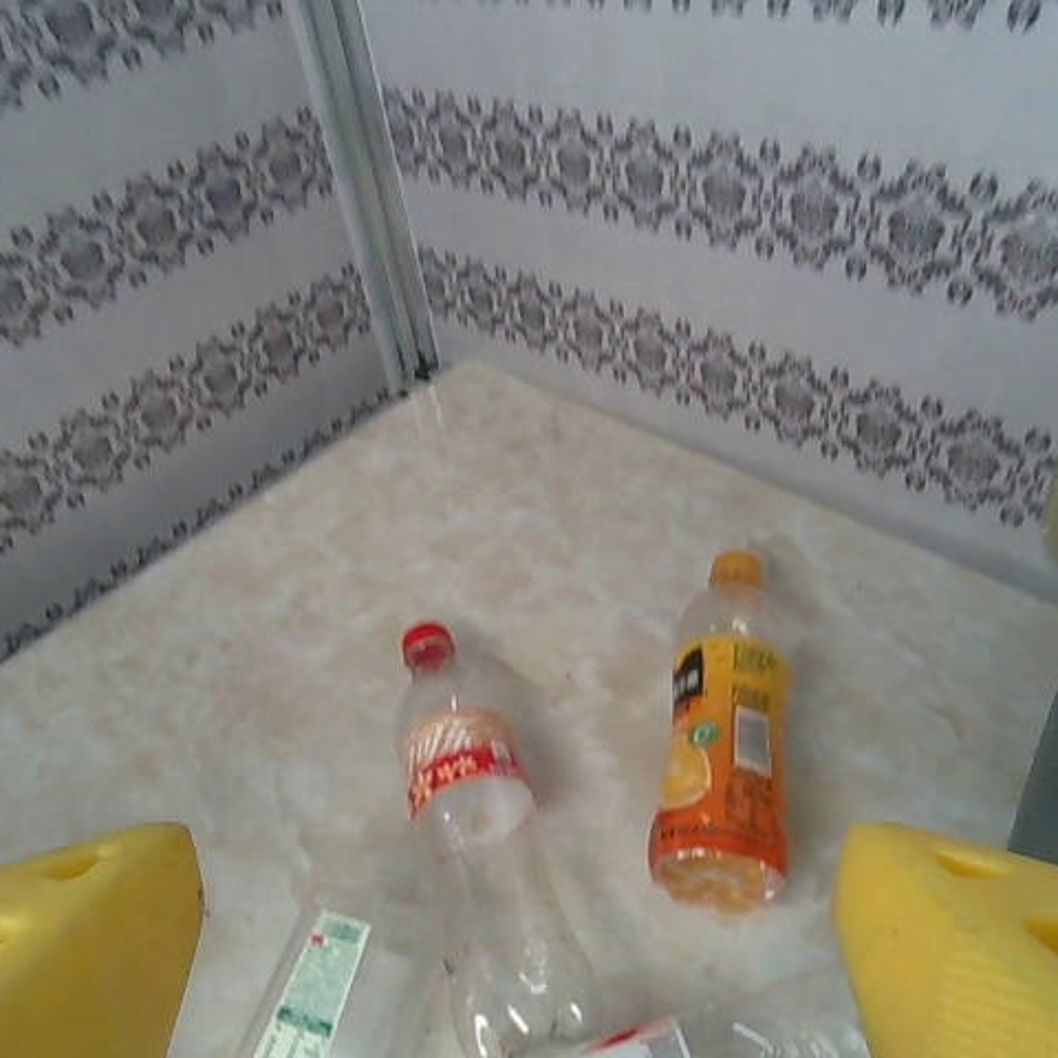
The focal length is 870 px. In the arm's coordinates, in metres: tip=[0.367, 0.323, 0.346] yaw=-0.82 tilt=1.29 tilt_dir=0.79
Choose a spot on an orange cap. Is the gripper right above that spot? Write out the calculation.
Orange cap: pixel (737, 569)
Going straight down, the gripper lands: below the picture
Gap right in the picture ≈ 0.092 m
Gap up in the picture ≈ 0.327 m
Picture right, in the arm's axes = (cos(yaw), sin(yaw)) = (cos(-0.82), sin(-0.82)) = (0.682, -0.731)
Picture up, in the arm's axes = (-sin(yaw), cos(yaw)) = (0.731, 0.682)
Move = gap right * picture right + gap up * picture up = 0.092 * (0.682, -0.731) + 0.327 * (0.731, 0.682) = (0.302, 0.156) m
New position = tip + move = (0.367, 0.323) + (0.302, 0.156) = (0.669, 0.479) m
Distance to move = sqrt(0.302^2 + 0.156^2) = 0.340 m
Lined up (within 0.02 m)? 0.340 >= 0.02, so no
